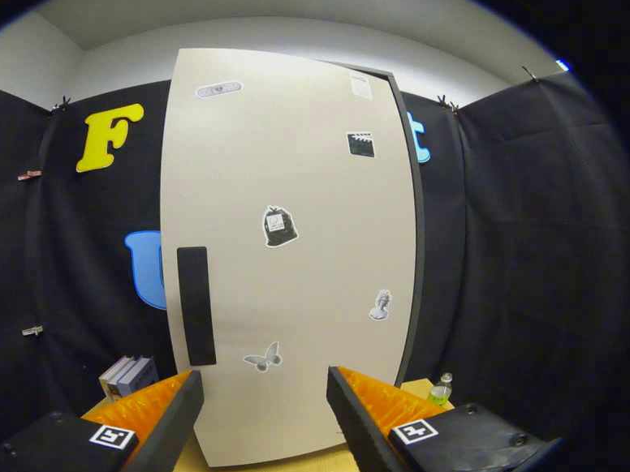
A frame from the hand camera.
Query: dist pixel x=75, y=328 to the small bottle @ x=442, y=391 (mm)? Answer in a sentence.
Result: The Euclidean distance from pixel x=75, y=328 to the small bottle @ x=442, y=391 measures 1149 millimetres.
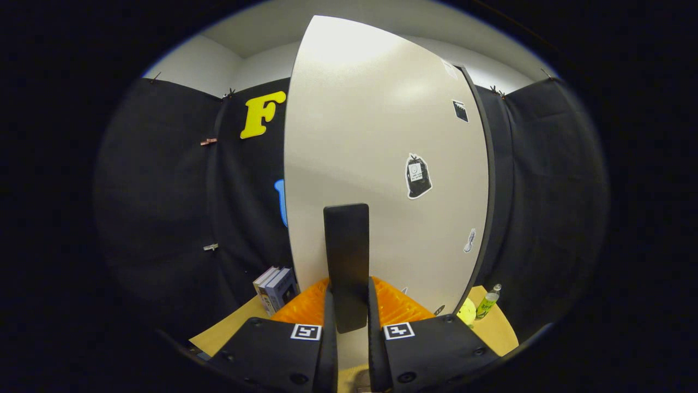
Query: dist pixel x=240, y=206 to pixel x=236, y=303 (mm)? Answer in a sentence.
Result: The Euclidean distance from pixel x=240, y=206 to pixel x=236, y=303 measures 757 millimetres.
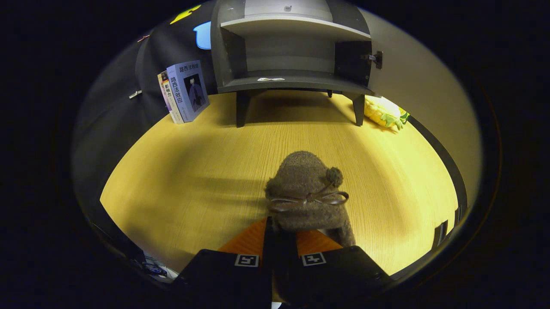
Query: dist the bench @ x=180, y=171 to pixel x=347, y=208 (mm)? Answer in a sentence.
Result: The Euclidean distance from the bench @ x=180, y=171 to pixel x=347, y=208 measures 298 millimetres.
